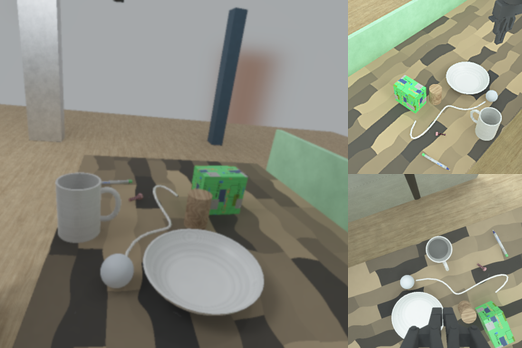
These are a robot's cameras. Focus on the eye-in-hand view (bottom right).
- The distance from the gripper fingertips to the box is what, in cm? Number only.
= 37
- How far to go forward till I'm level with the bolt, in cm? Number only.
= 37
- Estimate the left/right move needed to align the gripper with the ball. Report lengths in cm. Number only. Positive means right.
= -10
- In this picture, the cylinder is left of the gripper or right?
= right
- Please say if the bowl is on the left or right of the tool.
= left
